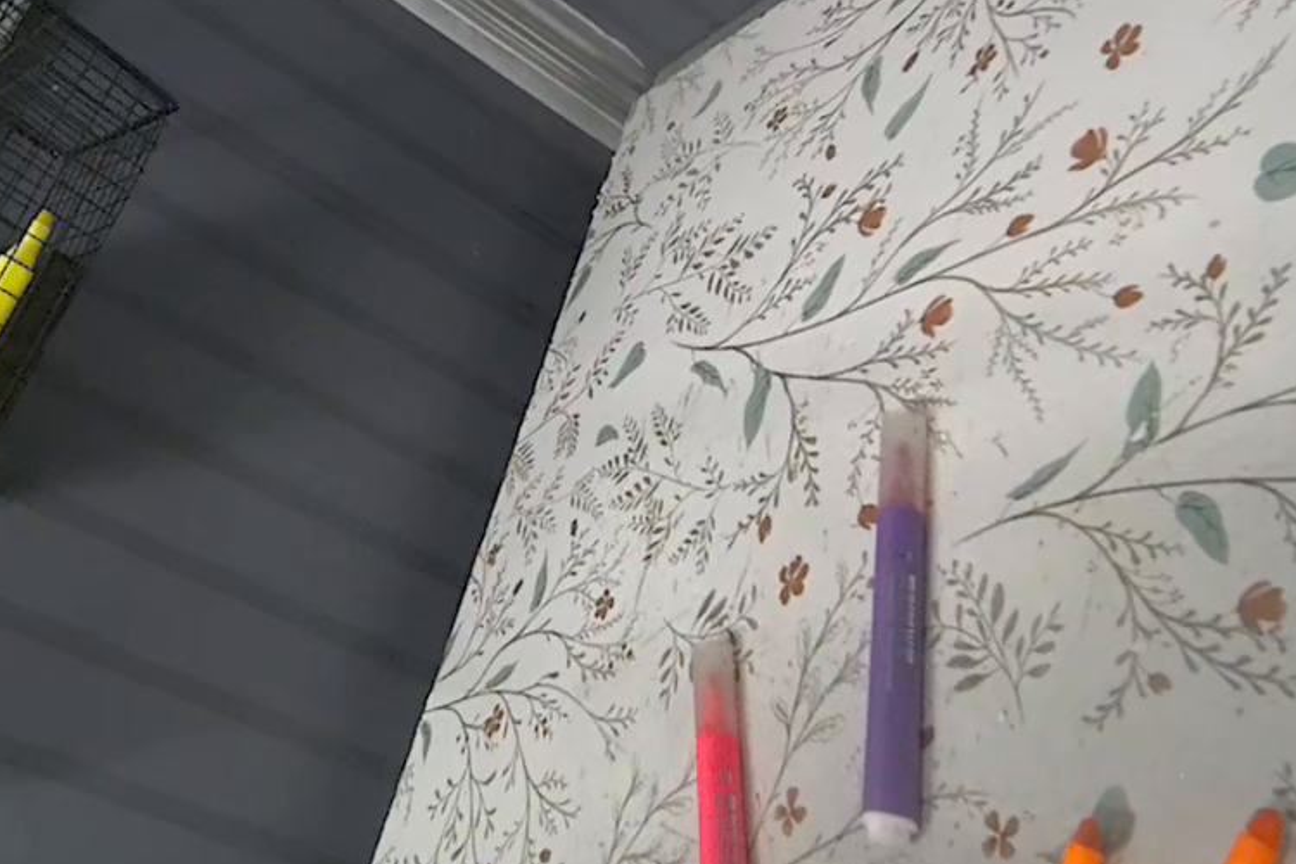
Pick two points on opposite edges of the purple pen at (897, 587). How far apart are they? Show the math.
Actual span ≈ 13.5 cm
Opposite edges: (892, 842), (901, 403)
Span in pixels = sqrt((901 - 892)^2 + (842 - 403)^2) = 439 px
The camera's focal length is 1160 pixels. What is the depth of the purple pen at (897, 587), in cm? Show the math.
Depth = focal length * actual span / span in pixels = 1160 * 13.5 / 439 = 35.7 cm
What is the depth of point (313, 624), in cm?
67.5
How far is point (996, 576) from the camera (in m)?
0.35
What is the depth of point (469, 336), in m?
0.76
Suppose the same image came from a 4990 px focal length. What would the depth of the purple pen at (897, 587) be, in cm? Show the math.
Depth = focal length * actual span / span in pixels = 4990 * 13.5 / 439 = 153.5 cm
